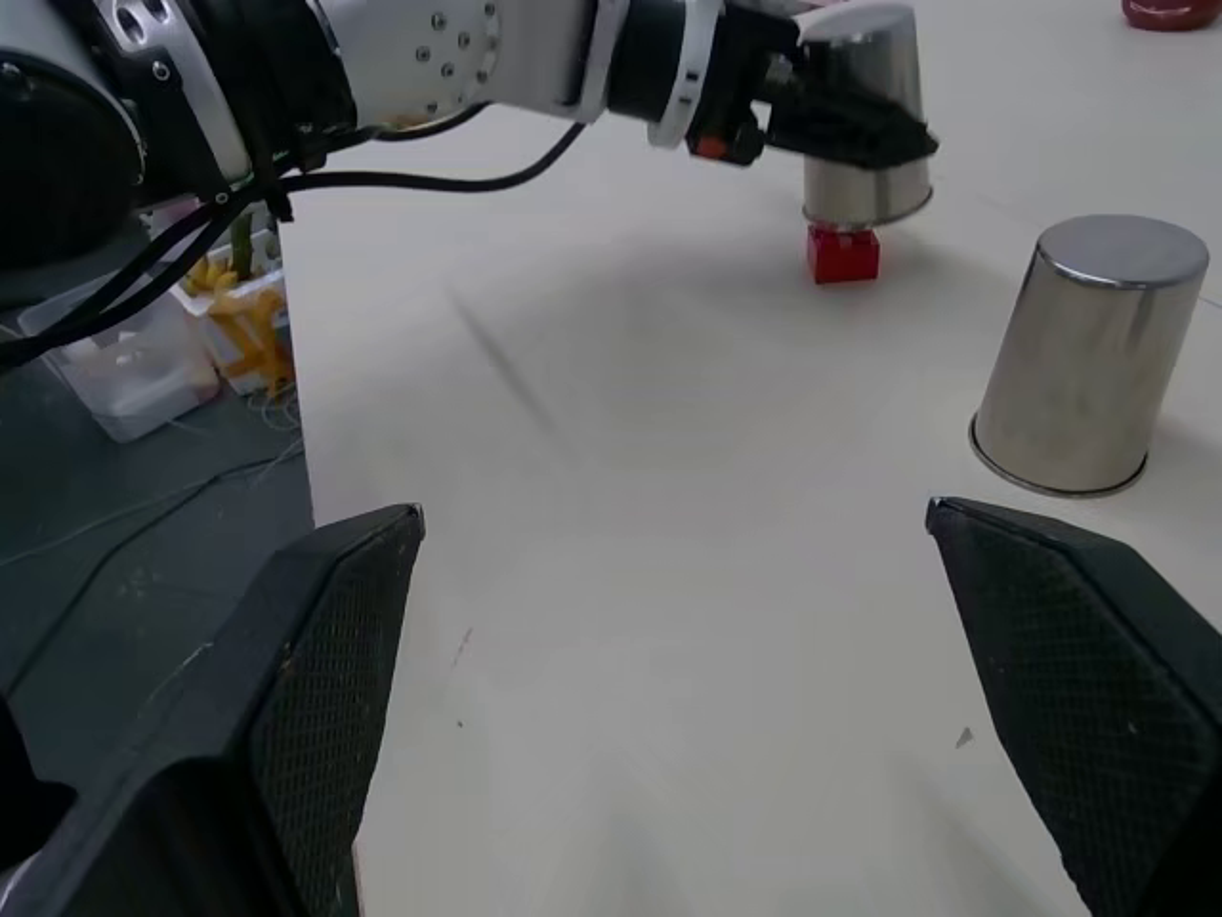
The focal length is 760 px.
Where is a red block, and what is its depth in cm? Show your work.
Pixel: (841, 251)
Edges: (808, 254), (879, 254)
Span in the image = 879 − 808 = 71 px
True span ≈ 3.3 cm
Depth = focal length × true span / span in the image = 760 × 3.3 / 71 = 35.3 cm
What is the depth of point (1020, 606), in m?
0.082
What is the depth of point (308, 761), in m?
0.065
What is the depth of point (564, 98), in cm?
29.4
